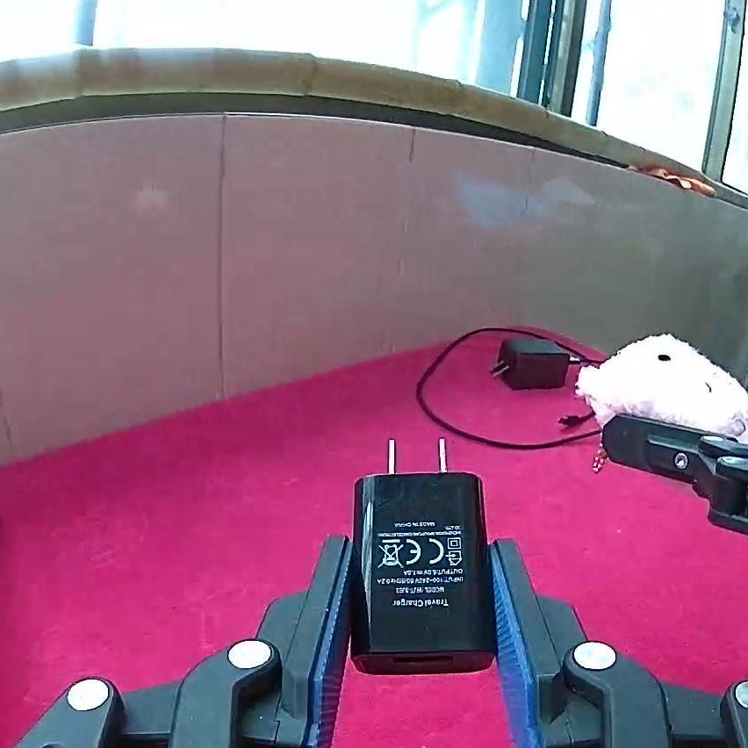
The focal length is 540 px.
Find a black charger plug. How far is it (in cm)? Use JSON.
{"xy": [421, 568], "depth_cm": 10.8}
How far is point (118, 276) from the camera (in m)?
0.354
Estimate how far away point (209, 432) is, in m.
0.421
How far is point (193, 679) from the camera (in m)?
0.071
